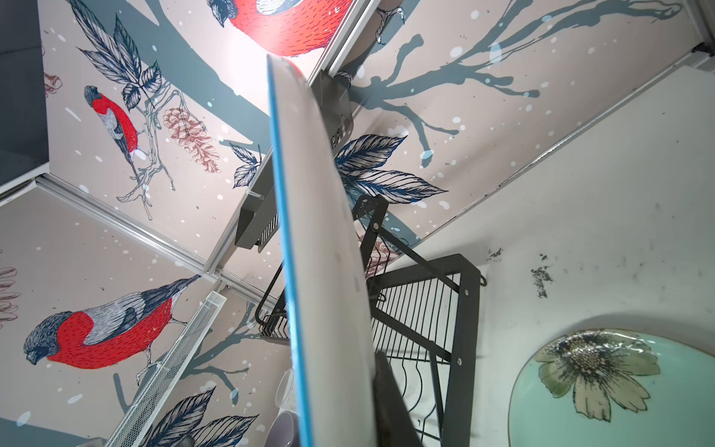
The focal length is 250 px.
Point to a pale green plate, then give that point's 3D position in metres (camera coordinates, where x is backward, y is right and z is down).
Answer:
[619, 390], at (-0.238, 0.251, 0.152)

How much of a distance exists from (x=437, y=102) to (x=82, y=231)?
3.486 feet

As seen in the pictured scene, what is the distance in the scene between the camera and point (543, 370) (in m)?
0.284

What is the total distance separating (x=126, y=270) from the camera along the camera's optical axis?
785 mm

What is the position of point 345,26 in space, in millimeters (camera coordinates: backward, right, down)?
(-392, -17, -284)

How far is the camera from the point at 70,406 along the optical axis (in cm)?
59.4

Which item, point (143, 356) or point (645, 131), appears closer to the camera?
point (645, 131)

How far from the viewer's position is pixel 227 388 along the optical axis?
797mm

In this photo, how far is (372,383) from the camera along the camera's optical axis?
6.8cm

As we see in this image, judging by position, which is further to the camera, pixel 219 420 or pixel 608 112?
pixel 219 420

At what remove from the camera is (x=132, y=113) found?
2.019 feet

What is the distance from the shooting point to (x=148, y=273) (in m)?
0.814

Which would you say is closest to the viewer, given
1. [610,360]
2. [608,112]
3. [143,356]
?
[610,360]

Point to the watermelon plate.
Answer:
[324, 252]

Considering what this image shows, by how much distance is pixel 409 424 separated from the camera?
62 mm

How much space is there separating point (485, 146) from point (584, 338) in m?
0.369

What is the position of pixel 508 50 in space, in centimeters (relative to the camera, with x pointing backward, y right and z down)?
(-42.1, 25.5, -26.7)

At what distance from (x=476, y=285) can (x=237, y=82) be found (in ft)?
1.958

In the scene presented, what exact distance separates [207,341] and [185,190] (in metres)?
0.467
